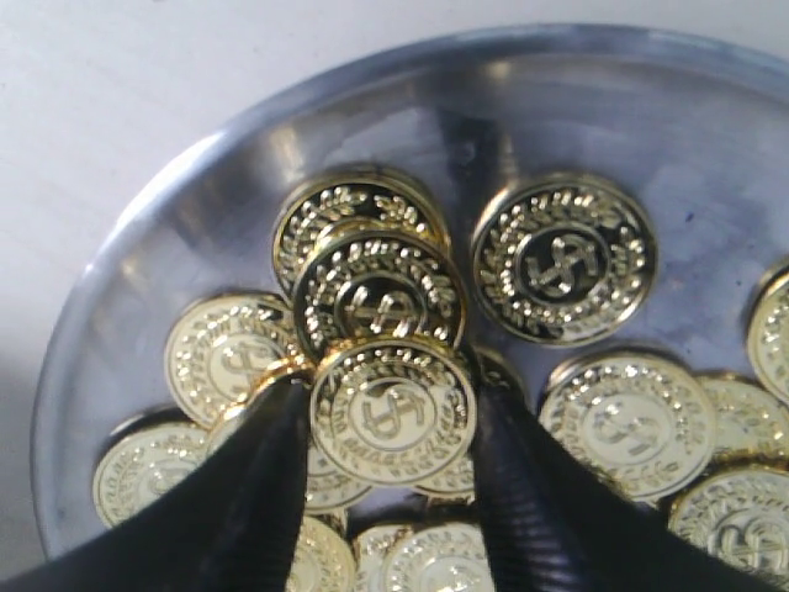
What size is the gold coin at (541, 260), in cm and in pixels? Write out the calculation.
True span ≈ 3.3 cm
Endpoints: (474, 260), (655, 260)
Span in the image = 655 - 474 = 181 px
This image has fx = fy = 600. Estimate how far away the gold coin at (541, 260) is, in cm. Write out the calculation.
Depth = focal length * true span / span in the image = 600 * 3.3 / 181 = 10.9 cm
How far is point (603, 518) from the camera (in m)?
0.074
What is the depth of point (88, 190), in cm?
12.3
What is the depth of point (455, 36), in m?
0.104
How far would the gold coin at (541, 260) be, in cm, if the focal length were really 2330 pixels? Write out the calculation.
Depth = focal length * true span / span in the image = 2330 * 3.3 / 181 = 42.5 cm
